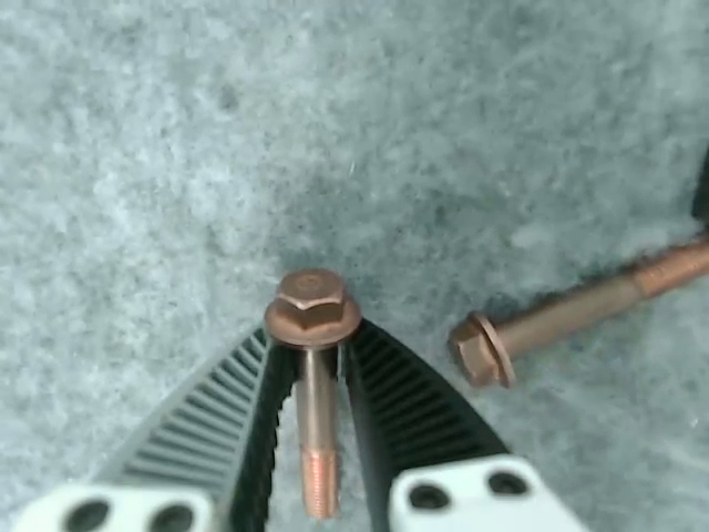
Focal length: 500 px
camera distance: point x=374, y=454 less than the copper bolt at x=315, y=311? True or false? true
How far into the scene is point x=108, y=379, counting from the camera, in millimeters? I'd say 135 mm.
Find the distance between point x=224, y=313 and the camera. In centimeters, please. Approximately 13.1 cm.
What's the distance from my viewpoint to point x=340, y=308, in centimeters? I'd say 10.9 cm.
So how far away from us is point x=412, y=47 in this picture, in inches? I'd estimate 4.5 in.
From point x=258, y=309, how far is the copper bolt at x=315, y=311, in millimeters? About 29 mm apart.
